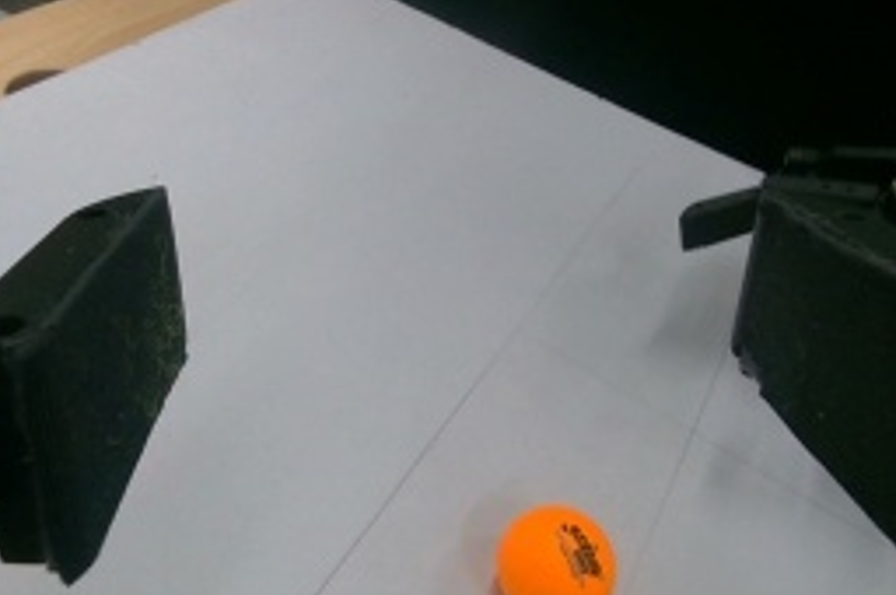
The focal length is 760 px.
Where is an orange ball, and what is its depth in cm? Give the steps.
Pixel: (554, 561)
Opposite edges: (502, 540), (612, 594)
Size in pixels = √((612 − 502)² + (594 − 540)²) = 123 px
Actual size ≈ 3.9 cm
Distance from the camera = focal length × actual size / size in pixels = 760 × 3.9 / 123 = 24.1 cm
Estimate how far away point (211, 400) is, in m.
0.303
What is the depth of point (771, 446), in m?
0.347
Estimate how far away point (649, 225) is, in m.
0.453
